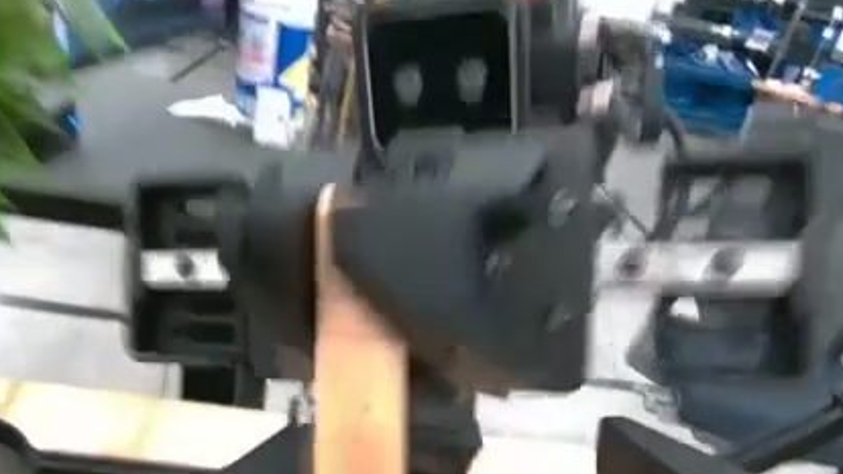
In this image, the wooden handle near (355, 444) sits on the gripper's left.
